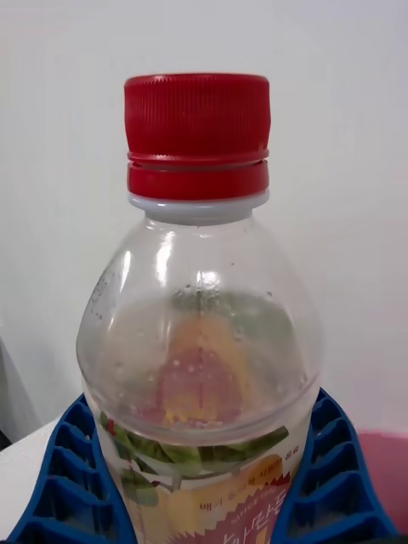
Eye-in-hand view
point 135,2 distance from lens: 0.383m
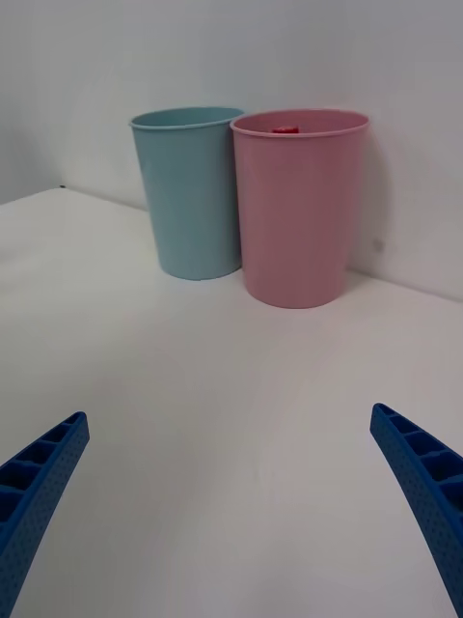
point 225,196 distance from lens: 0.524m
